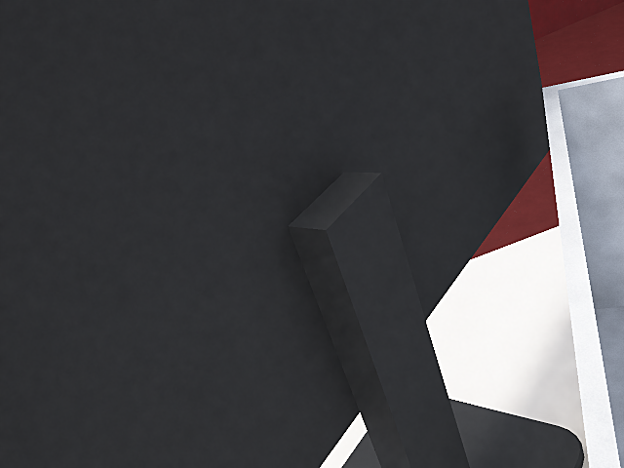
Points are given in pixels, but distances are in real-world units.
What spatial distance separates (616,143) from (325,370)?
0.32 metres

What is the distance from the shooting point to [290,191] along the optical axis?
14.67 inches

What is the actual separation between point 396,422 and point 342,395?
0.04 m

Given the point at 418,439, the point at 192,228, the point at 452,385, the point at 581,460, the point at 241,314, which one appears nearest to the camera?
the point at 192,228

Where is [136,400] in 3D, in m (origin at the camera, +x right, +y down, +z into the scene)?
(-0.074, 0.071, 0.307)

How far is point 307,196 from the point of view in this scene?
384 mm

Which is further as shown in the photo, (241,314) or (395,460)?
(395,460)

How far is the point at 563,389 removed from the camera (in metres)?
0.59

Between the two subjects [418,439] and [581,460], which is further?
[581,460]

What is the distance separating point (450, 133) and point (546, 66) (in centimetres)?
320.0

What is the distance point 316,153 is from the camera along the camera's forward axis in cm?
38.7

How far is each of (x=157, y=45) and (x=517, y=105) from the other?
36.1 cm

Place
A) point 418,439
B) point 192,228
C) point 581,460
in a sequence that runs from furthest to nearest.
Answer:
point 581,460 → point 418,439 → point 192,228

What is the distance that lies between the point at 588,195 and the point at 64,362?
1.503 ft

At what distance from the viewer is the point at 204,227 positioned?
329 mm

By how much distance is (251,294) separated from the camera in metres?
0.36

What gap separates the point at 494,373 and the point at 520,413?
0.05 m

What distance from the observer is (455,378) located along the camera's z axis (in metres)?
0.64

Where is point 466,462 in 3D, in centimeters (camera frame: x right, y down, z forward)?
(10.7, 15.8, 49.8)

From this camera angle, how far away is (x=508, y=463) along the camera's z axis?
0.54 m

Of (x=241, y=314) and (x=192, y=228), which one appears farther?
(x=241, y=314)

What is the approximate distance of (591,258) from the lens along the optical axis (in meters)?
0.62

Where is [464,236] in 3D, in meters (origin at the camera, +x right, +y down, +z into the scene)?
(0.111, 0.002, 0.526)
